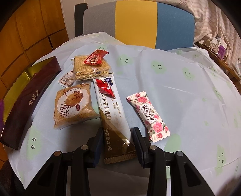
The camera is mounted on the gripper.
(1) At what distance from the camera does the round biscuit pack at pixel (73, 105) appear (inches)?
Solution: 4.9 in
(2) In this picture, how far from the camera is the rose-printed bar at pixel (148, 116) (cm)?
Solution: 12.3 cm
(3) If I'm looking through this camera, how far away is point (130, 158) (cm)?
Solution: 9.7 cm
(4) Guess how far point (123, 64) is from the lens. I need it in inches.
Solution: 8.8 in
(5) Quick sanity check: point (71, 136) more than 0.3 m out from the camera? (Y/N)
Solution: N
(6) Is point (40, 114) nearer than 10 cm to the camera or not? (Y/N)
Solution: N
